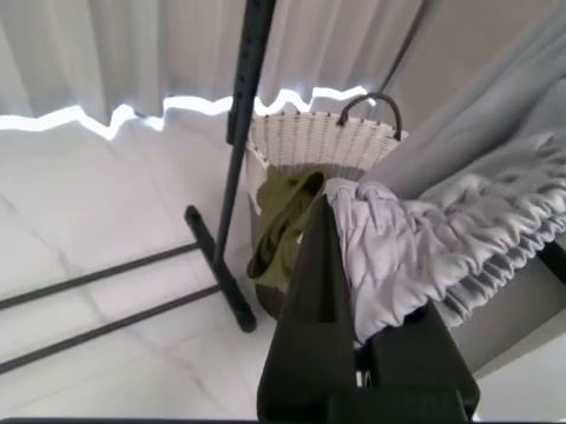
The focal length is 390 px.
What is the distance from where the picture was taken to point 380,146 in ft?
2.855

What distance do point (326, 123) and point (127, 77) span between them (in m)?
0.722

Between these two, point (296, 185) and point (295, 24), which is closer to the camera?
point (296, 185)

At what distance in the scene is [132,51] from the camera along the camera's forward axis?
3.801 ft

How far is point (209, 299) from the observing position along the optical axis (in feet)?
3.220

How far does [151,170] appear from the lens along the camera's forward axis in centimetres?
121.4

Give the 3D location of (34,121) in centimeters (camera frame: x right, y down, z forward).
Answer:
(-74.4, -27.2, 119.4)

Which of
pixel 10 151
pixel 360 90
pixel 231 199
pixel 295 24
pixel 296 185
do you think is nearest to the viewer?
pixel 296 185

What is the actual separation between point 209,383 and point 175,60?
0.984 meters

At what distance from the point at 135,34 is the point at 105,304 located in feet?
2.483

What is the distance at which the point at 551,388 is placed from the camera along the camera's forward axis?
671mm

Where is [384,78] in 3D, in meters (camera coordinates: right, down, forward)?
(0.455, -0.592, 1.648)

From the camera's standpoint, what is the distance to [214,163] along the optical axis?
4.261 ft

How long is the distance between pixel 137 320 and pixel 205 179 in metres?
0.499

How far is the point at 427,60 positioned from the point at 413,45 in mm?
92

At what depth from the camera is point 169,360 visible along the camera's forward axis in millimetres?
869

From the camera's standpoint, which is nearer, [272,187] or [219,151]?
[272,187]

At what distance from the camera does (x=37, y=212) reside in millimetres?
1031

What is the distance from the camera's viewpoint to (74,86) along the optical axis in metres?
1.182

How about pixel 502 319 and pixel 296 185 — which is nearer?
pixel 296 185

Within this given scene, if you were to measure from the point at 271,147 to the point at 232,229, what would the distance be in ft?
1.164

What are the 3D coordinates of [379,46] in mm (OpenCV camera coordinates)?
(420, -717, 1613)

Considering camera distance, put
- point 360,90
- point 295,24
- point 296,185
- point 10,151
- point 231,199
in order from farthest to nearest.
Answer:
point 360,90
point 295,24
point 10,151
point 231,199
point 296,185
